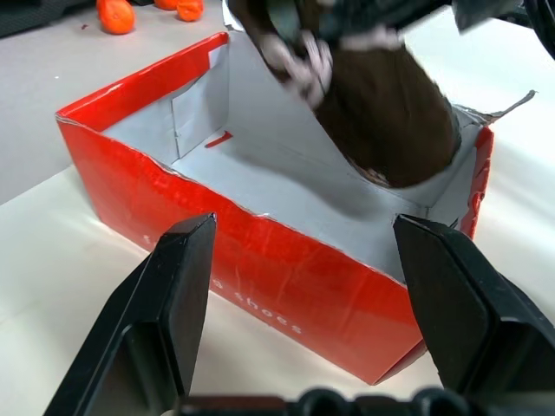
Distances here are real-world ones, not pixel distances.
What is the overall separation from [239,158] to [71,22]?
0.299m

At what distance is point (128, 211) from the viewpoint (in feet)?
0.606

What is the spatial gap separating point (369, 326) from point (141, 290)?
0.104 meters

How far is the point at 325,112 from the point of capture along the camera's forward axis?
19.5 centimetres

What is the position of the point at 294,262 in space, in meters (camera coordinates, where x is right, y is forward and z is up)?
(0.007, 0.140, -0.021)

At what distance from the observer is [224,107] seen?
28.2cm

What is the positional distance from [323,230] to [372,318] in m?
0.101

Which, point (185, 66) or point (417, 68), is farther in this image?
point (185, 66)

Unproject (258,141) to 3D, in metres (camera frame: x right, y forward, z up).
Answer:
(-0.017, 0.293, 0.059)

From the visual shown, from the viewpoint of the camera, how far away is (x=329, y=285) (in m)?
0.138

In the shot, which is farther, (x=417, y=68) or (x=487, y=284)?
(x=417, y=68)

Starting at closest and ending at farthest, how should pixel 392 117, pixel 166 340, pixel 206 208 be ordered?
pixel 166 340, pixel 206 208, pixel 392 117

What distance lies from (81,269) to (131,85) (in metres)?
0.108

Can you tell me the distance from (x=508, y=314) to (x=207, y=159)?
0.238 metres

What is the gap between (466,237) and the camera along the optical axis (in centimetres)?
7.8

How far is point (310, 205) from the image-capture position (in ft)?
0.812

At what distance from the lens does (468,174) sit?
21.2 centimetres

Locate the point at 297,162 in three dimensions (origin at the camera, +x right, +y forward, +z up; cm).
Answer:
(1.6, 28.0, 3.9)

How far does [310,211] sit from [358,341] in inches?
4.32

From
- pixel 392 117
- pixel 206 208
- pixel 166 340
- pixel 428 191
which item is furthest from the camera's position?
pixel 428 191

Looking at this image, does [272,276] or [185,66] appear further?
[185,66]

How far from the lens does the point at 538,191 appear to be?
11.06 inches

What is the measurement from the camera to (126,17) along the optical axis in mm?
384
